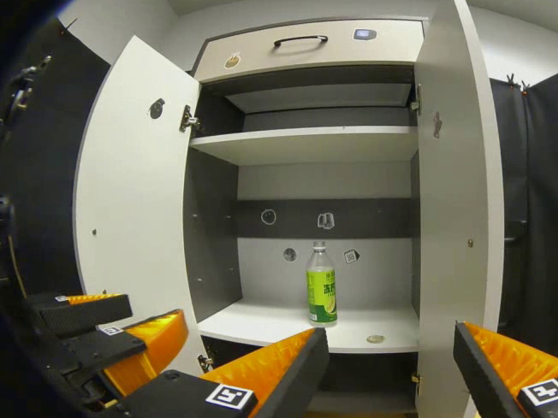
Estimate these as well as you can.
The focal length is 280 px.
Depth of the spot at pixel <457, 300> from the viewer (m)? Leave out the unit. 0.230
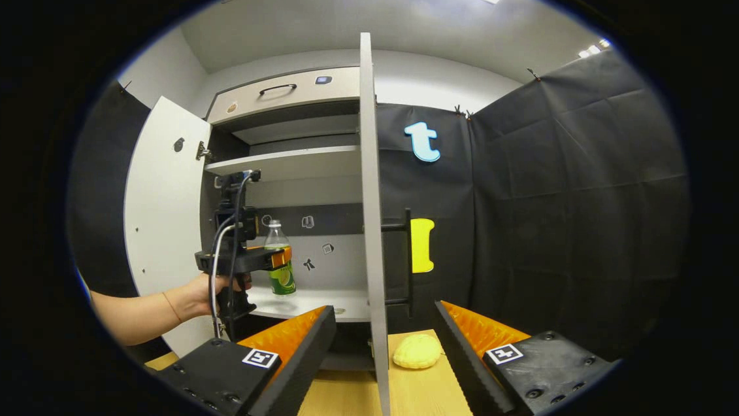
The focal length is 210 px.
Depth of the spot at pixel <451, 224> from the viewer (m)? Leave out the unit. 1.071
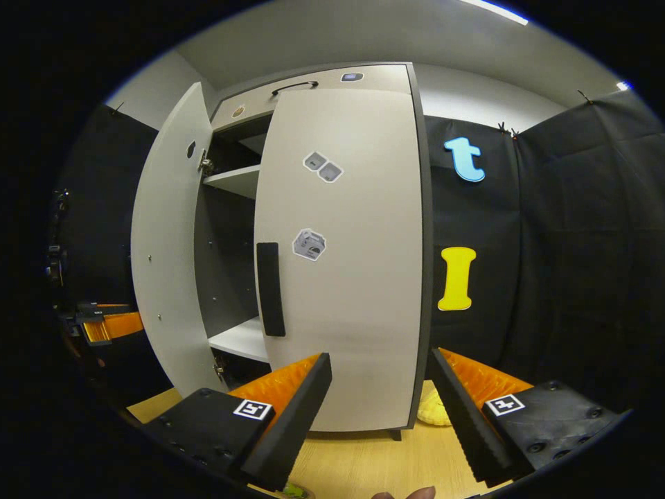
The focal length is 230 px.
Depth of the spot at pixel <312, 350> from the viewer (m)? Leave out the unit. 0.329
